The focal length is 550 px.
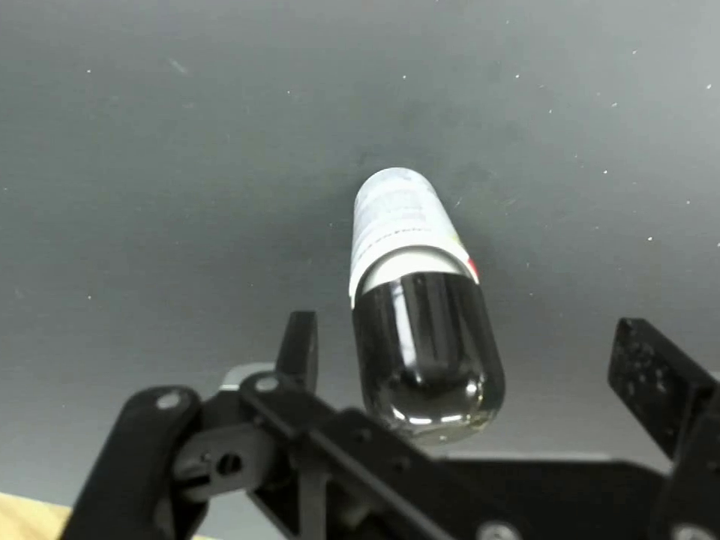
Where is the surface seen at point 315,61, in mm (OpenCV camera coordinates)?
(-26, -120, 318)

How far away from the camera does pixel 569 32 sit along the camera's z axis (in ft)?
1.022

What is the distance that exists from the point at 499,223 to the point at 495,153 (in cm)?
4.6

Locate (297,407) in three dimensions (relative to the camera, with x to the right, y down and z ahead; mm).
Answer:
(-12, 27, 106)

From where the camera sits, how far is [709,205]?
1.143ft

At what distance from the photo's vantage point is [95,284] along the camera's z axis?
0.371m

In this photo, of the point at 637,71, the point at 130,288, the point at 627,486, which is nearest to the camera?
the point at 627,486

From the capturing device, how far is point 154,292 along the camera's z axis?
373 millimetres

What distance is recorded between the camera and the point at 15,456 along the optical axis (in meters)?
0.425

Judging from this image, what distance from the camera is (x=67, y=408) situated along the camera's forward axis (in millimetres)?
408

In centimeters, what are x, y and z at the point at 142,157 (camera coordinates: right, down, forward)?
(-13.4, -6.9, 33.9)

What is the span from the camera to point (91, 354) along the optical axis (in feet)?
1.284

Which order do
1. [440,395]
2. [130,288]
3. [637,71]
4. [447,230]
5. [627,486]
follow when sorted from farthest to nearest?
[130,288] > [637,71] > [447,230] > [440,395] > [627,486]

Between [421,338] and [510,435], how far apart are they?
27.0 centimetres

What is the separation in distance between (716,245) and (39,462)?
1.684 ft

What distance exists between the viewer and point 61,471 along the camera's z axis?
43.1 cm

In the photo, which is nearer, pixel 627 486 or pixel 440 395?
pixel 627 486

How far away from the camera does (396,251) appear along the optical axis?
0.715 feet

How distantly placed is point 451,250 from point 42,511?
1.592 meters

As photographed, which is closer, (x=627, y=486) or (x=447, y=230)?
(x=627, y=486)

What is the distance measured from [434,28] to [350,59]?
0.050 meters

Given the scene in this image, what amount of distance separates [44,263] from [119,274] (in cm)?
4.9

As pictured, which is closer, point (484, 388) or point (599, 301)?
point (484, 388)
